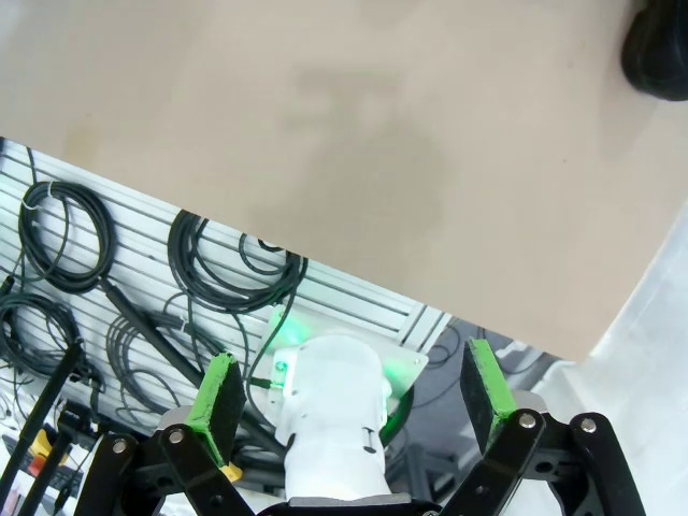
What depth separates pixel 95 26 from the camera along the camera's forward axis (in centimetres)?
24.2

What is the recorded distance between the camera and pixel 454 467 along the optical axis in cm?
176.9

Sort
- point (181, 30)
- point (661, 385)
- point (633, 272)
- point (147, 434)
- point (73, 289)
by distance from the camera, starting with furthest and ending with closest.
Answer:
point (661, 385) > point (147, 434) > point (73, 289) > point (633, 272) > point (181, 30)

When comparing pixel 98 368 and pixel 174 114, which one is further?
pixel 98 368

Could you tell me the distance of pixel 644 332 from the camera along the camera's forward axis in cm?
110.8

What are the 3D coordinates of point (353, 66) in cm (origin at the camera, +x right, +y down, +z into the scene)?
(0.6, -15.7, 27.4)

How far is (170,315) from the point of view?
0.53m

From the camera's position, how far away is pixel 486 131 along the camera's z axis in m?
0.30

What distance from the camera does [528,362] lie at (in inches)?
59.90

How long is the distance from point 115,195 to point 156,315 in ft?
0.61

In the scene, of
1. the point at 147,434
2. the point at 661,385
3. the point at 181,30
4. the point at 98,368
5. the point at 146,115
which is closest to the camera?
the point at 181,30

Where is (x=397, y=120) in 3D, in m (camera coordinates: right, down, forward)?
(0.041, -0.117, 0.293)

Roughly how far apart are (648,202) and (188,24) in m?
0.47

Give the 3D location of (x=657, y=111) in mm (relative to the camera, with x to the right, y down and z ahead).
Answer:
(314, -158, 276)

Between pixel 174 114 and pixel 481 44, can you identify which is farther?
pixel 174 114

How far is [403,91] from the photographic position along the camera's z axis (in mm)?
283

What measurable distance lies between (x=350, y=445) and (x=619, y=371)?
127.2 centimetres

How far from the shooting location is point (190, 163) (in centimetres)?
30.5

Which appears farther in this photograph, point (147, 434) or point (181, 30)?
point (147, 434)

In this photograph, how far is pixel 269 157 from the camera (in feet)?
1.00

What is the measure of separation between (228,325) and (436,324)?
303mm

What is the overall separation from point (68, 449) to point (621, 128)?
105.0cm

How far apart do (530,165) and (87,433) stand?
839 millimetres
